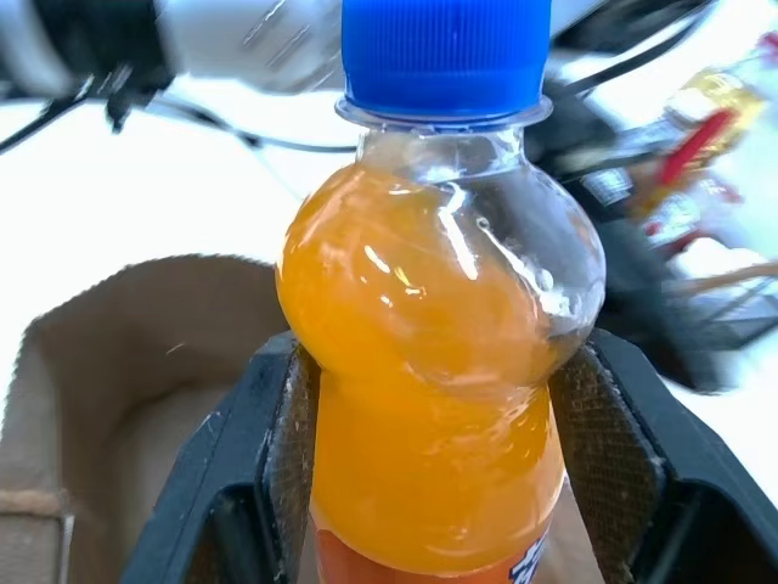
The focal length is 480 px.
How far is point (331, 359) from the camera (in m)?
0.078
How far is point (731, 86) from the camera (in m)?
0.532
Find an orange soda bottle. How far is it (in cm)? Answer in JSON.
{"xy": [441, 268], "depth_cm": 7.0}
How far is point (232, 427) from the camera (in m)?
0.067
